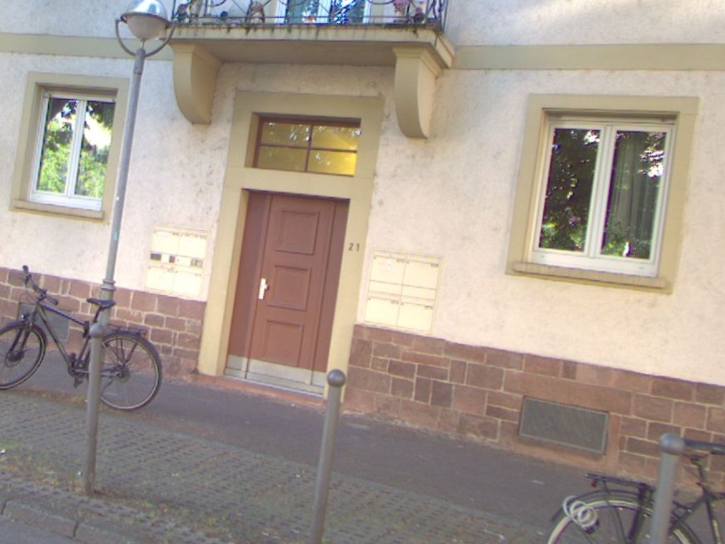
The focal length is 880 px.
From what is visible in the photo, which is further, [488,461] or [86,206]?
[86,206]

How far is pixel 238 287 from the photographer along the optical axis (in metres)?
10.7

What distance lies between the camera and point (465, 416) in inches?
375

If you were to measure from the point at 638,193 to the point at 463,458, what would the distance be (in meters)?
3.27

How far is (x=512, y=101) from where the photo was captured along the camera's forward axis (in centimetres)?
965

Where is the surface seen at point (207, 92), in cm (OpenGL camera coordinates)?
(-186, 209, -1043)

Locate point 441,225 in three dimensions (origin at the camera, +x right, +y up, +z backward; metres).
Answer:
(0.80, 0.48, -9.83)

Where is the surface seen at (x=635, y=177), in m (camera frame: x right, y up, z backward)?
(2.72, 0.94, -9.85)

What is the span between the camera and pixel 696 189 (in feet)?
29.7

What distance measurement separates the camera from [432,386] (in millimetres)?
9635

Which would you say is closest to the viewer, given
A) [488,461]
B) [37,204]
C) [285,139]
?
[488,461]

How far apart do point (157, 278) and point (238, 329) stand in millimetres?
1176

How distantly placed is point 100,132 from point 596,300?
790 centimetres

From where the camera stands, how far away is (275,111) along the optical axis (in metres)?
10.4

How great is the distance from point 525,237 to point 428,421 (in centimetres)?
209

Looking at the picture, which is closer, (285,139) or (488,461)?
(488,461)

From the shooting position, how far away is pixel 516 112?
9.62 metres

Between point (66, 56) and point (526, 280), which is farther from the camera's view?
point (66, 56)

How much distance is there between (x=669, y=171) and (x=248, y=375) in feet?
16.1

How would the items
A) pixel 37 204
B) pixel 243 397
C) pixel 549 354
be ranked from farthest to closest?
pixel 37 204, pixel 243 397, pixel 549 354

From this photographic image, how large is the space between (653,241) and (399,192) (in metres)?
2.51

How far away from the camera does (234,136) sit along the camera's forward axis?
34.5 ft

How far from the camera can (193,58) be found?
9.93 m
